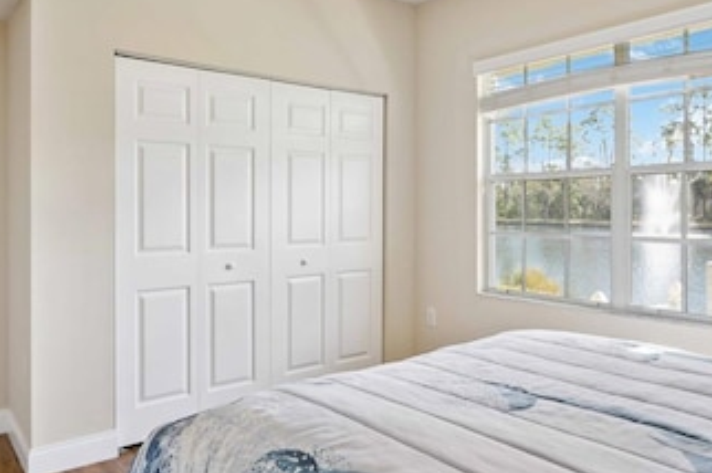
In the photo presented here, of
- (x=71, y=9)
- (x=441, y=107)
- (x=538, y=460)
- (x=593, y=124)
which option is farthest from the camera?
(x=441, y=107)

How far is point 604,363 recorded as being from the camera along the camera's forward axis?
6.15 feet

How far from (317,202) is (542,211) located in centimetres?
134

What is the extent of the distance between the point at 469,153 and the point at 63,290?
8.02ft

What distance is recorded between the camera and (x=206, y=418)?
1536 millimetres

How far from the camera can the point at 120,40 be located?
9.36 ft

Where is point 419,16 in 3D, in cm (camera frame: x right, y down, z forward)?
(44, -154, 409)

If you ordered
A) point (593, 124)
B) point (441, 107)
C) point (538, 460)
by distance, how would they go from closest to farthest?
point (538, 460), point (593, 124), point (441, 107)

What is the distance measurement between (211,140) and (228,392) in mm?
1393

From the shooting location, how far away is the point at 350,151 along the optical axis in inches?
150

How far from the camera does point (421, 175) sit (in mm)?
4126

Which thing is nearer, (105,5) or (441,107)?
(105,5)

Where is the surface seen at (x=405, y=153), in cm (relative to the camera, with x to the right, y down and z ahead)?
(34, -58, 409)

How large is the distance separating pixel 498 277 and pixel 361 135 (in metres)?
1.25

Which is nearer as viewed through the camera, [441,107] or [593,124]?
[593,124]

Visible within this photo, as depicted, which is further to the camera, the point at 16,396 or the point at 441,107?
the point at 441,107

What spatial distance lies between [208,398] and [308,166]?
1.44 meters

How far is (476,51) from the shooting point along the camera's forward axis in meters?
3.69

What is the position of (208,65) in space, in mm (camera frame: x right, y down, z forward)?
(-788, -922, 3136)

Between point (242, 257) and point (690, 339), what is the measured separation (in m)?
2.29

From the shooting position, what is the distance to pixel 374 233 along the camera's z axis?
3.98 metres

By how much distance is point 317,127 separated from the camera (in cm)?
365

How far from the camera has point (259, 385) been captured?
11.4 ft
